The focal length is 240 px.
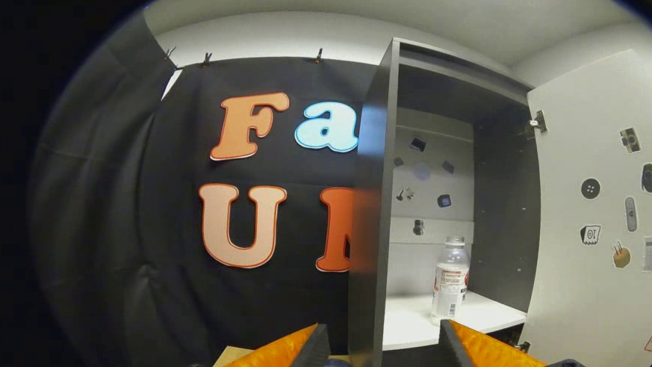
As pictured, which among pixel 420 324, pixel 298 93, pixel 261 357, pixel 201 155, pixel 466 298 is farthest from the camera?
pixel 298 93

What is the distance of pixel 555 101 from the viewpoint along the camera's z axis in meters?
0.311

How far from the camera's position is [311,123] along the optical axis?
86.0 cm

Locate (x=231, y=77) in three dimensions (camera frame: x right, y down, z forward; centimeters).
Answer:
(-44.8, -53.3, 89.9)

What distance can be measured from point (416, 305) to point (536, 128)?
1.835 ft

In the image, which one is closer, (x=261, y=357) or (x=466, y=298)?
(x=261, y=357)

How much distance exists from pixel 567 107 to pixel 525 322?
537 millimetres

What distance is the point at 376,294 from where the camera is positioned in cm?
30.1

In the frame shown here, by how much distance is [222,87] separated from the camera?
877mm

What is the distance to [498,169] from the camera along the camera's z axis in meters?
0.524

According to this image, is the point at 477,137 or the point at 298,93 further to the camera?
the point at 298,93

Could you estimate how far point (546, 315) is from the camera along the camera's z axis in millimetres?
234

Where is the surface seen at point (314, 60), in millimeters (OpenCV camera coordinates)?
(-95, -632, 963)

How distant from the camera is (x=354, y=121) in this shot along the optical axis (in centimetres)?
87.9

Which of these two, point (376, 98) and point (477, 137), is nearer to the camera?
point (376, 98)

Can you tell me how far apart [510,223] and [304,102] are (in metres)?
0.833

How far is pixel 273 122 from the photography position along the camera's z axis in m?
0.846

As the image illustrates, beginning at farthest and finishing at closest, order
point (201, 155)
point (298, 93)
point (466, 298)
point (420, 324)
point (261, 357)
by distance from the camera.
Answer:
point (298, 93), point (201, 155), point (466, 298), point (420, 324), point (261, 357)

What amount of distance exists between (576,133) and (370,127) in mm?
433

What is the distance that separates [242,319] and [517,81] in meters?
1.169

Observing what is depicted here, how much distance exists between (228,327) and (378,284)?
0.728 metres

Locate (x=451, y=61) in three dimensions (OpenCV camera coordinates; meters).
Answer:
(0.248, -0.326, 0.420)

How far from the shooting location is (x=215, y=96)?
0.858m
